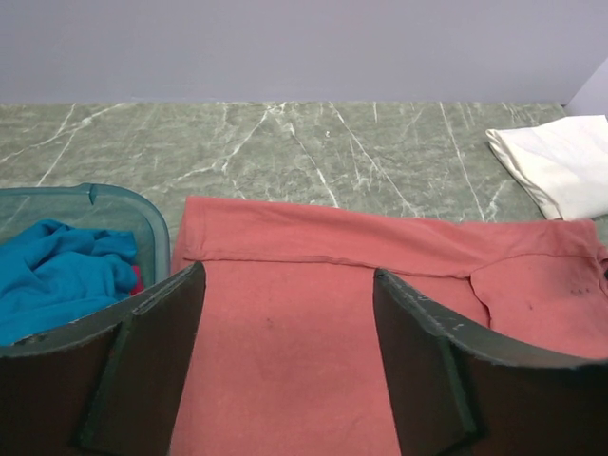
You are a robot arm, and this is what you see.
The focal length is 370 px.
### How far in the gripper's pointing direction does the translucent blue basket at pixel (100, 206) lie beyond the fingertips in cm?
About 18.1 cm.

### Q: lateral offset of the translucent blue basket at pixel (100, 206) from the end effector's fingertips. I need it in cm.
Left 20.8 cm.

